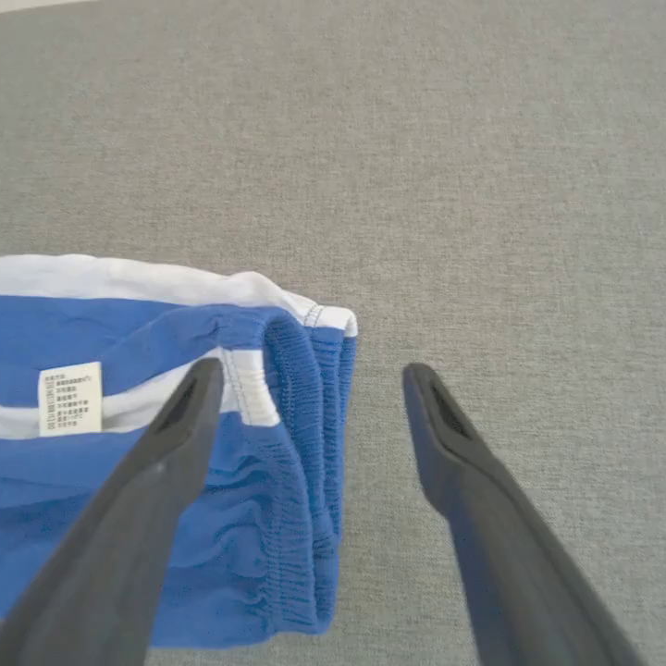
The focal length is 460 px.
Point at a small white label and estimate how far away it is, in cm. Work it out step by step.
Location: (68, 385)
Endpoints: (67, 366), (72, 434)
Size in pixels = √((72 - 67)² + (434 - 366)²) = 68 px
Actual size ≈ 2.6 cm
Depth = focal length × actual size / size in pixels = 460 × 2.6 / 68 = 17.6 cm
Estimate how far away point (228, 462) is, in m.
0.158
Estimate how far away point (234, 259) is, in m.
0.217
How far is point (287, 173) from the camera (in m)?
0.230
